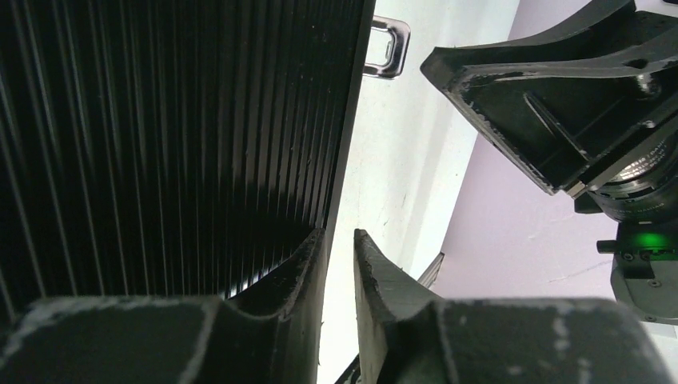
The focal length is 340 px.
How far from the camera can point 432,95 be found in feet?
1.267

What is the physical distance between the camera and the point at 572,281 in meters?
0.701

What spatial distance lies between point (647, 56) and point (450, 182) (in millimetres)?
480

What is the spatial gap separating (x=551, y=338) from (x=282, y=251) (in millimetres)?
165

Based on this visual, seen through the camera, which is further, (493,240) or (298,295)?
(493,240)

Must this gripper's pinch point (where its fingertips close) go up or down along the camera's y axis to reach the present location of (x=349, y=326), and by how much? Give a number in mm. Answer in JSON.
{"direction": "down", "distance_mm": 158}

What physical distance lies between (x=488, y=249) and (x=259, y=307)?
2.639ft

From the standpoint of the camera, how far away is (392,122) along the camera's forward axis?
1.072 ft

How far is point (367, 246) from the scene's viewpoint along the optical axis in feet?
0.375

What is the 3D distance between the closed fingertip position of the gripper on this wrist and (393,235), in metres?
0.327

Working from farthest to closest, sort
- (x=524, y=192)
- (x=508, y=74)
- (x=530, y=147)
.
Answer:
1. (x=524, y=192)
2. (x=530, y=147)
3. (x=508, y=74)

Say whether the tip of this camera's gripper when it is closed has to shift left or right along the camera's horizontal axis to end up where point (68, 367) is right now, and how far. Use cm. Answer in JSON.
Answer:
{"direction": "left", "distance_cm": 2.3}

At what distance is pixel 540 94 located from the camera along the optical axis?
0.163 meters

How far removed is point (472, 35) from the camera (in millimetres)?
426

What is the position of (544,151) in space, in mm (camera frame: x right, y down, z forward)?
(107, -22, 180)

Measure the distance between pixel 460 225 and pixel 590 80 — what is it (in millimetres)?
674

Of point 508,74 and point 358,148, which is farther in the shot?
point 358,148

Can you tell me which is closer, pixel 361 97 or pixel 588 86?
pixel 588 86

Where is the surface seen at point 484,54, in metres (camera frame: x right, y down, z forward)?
(0.074, -0.072, 0.176)

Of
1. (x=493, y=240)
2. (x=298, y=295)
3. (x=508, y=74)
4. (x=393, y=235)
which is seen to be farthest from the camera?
(x=493, y=240)

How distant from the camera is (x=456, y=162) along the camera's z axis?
614mm

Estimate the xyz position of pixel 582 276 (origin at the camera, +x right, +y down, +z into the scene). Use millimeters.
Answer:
(487, 168, 686)

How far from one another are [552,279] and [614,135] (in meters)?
0.672

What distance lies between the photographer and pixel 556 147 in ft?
0.590

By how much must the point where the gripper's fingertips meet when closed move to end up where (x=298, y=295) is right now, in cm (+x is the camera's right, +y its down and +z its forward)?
(-0.8, 0.5, -7.2)

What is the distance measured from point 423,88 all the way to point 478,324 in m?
0.355

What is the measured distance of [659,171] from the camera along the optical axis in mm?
205
